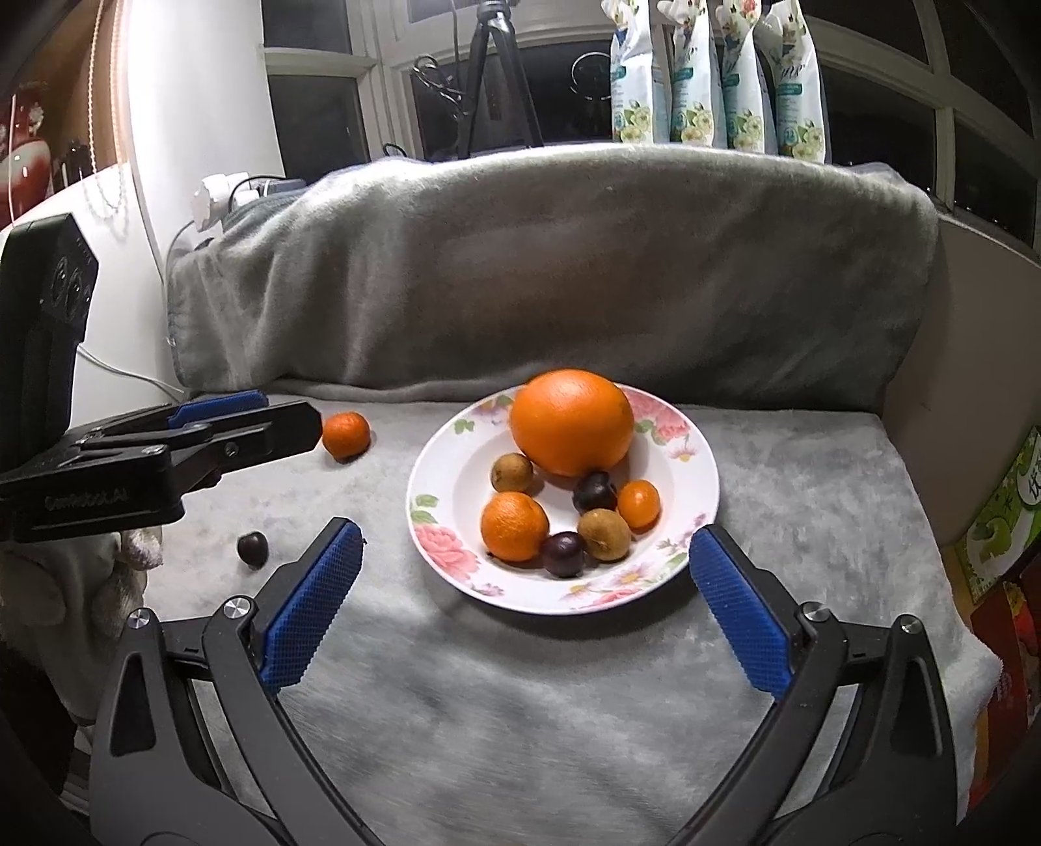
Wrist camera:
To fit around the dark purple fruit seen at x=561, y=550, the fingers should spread 2 centimetres.
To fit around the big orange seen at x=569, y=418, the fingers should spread 7 centimetres.
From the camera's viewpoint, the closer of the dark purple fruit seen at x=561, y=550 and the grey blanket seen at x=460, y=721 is the grey blanket.
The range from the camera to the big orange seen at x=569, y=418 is 22 centimetres.
